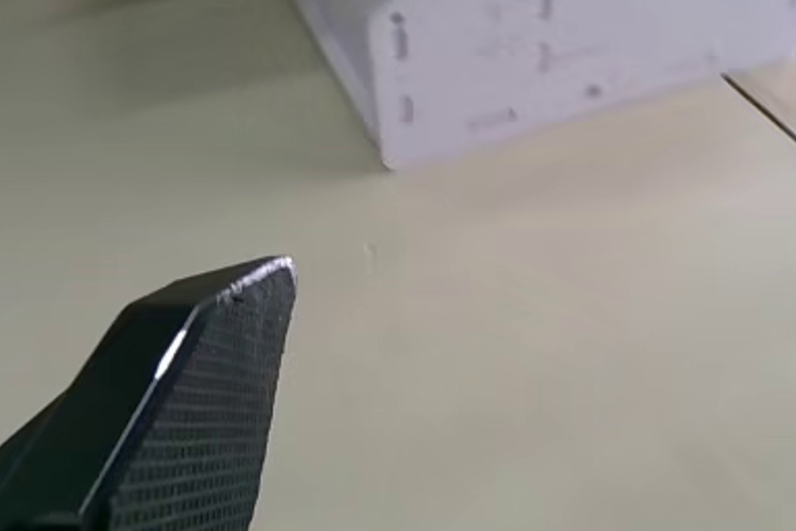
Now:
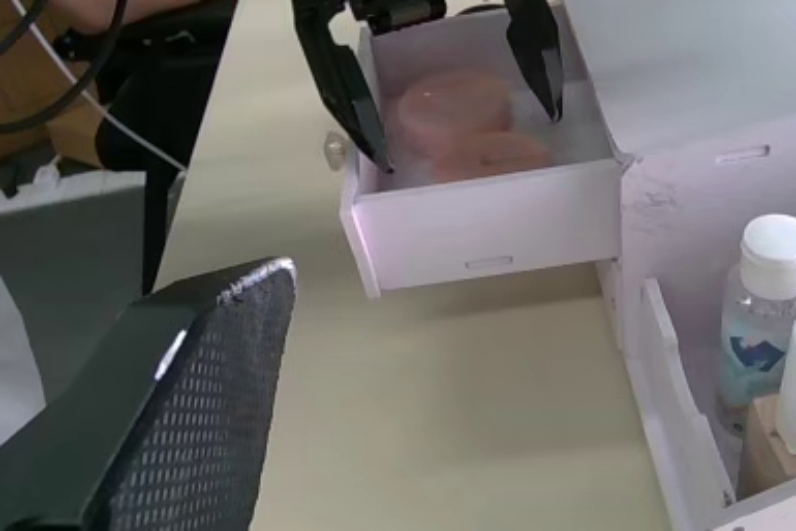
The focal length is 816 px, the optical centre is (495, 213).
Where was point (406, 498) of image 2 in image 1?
[78, 143]
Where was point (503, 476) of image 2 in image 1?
[184, 111]
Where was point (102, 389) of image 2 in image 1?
on the gripper
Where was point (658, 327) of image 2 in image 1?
out of view
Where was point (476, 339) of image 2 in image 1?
[145, 22]
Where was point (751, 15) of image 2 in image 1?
out of view
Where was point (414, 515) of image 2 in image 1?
[89, 154]
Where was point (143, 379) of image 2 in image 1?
on the gripper
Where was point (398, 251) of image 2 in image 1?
out of view
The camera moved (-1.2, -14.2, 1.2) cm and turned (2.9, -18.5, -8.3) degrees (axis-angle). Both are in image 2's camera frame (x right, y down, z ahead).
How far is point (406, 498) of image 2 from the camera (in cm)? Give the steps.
Match in image 1: (78, 143)
Lens distortion: small
With the camera's turn undone = (78, 143) rotated by (-2.9, 18.5, 8.3) degrees = (382, 154)
Disparity in y = 154 - 498 = -344 px
Pixels from centre = 154 - 213 = -59 px
Depth = (focal length · move down - pixels from centre · move ahead) / disparity = (816 · (-14.2) - (-59) · 1.2) / (-344) = (-11587.2 - (-70.8)) / (-344) = -11516.4 / (-344) = 33.5 cm
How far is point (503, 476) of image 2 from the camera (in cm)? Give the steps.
Match in image 1: (184, 111)
Lens distortion: small
With the camera's turn undone = (184, 111) rotated by (-2.9, 18.5, 8.3) degrees = (475, 136)
Disparity in y = 136 - 476 = -340 px
Pixels from centre = 136 - 213 = -77 px
Depth = (focal length · move down - pixels from centre · move ahead) / disparity = (816 · (-14.2) - (-77) · 1.2) / (-340) = (-11587.2 - (-92.4)) / (-340) = -11494.8 / (-340) = 33.8 cm
